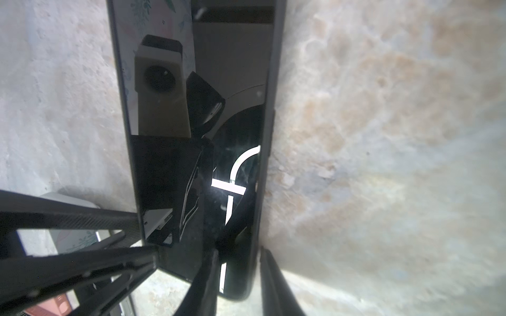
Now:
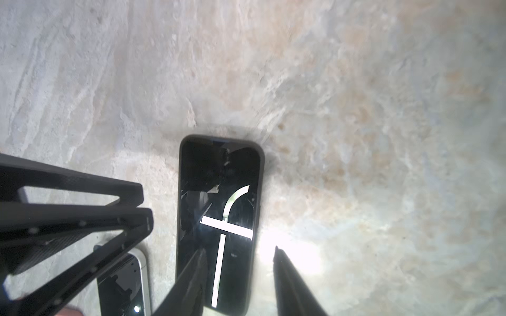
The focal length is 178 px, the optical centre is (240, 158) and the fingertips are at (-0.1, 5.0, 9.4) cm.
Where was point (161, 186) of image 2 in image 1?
[105, 101]
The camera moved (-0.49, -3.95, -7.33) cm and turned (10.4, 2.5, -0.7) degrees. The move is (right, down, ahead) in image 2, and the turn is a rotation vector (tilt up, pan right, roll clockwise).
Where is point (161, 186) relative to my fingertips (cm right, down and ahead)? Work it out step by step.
Same point in image 1: (105, 101)
Lens distortion: small
Corrected for the turn = (105, 101) rotated by (-10.4, -2.5, 0.7) degrees = (99, 132)
Shift in x = 99 - 161 = -62 px
Pixels from centre = 99 - 240 = -141 px
Depth = (focal length * move right - pixels from centre * move ahead) / shift = (178 * (-0.49) - (-141) * (-7.33)) / (-62) = (-87.22 - 1033.53) / (-62) = -1120.75 / (-62) = 18.1 cm
Right of the camera ~ -7.9 cm
Down from the camera ~ 2.6 cm
From the fingertips = (right, down, depth) - fingertips = (-7.9, 2.6, 18.1) - (-0.1, 5.0, 9.4) = (-7.8, -2.4, 8.7) cm
If I closed now, would that point be between the fingertips? no
